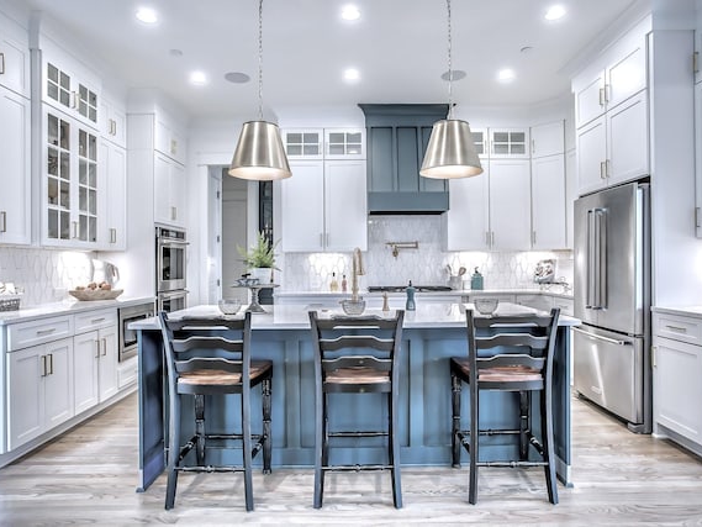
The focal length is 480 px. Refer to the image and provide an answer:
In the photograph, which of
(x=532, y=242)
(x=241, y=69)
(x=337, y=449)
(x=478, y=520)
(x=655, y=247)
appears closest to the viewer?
(x=478, y=520)

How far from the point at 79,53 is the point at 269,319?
2.91m

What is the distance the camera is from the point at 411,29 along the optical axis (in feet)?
11.8

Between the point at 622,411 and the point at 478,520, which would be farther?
the point at 622,411

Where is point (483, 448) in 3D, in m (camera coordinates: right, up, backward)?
(0.76, -1.07, -2.73)

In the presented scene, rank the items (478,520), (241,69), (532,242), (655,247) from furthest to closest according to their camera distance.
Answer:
(532,242) → (241,69) → (655,247) → (478,520)

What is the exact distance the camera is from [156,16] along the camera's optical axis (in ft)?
11.3

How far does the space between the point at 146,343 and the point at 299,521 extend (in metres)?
1.21

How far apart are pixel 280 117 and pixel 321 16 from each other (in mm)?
2102

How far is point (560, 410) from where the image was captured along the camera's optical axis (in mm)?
2592

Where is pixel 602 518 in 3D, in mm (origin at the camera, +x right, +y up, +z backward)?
(1169, -1186, -2189)

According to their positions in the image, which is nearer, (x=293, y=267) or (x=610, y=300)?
(x=610, y=300)

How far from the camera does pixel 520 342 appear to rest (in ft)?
7.48

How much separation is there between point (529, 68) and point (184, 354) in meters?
3.84

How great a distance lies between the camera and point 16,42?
10.9 ft

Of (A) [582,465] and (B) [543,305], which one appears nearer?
(A) [582,465]

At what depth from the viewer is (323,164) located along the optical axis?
5414 mm

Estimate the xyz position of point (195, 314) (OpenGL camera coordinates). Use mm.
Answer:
(-960, -313, -2973)

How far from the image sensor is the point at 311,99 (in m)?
5.16

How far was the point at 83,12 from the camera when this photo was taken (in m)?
3.42

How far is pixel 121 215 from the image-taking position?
4.72m

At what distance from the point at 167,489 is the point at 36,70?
303 centimetres

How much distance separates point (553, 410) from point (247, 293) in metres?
5.12
